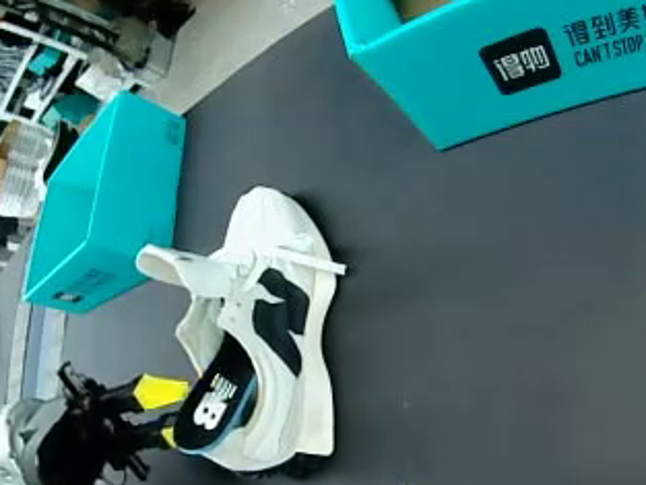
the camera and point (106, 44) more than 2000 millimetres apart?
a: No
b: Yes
b
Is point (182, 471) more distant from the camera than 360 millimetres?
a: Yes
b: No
a
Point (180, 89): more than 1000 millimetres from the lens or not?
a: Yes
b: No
a
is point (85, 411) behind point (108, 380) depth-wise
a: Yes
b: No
b
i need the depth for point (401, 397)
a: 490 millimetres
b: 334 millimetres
b
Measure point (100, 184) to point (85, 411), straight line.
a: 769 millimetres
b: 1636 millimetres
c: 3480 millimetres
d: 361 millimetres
d
